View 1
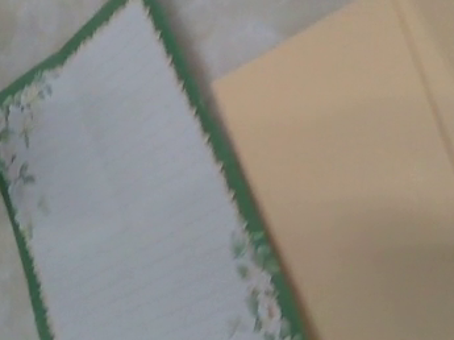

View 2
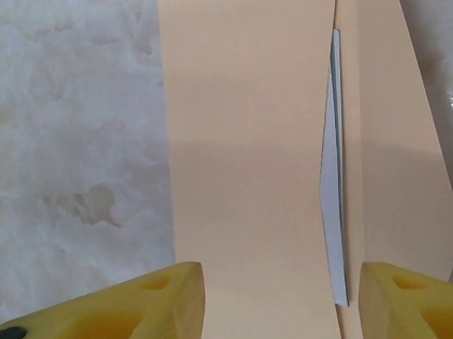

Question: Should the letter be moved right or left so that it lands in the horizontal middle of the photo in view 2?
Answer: left

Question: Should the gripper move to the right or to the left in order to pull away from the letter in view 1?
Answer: right

